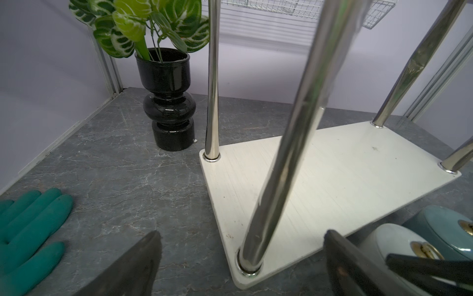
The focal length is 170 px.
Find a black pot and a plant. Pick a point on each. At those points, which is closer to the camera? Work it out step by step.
Black pot: pixel (168, 106), depth ≈ 32.1 cm
Plant: pixel (119, 20), depth ≈ 16.1 cm
Comparison: 16.1 < 32.1
Closer: plant
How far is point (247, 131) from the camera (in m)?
0.47
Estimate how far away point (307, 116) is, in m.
0.07
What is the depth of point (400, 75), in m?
0.36
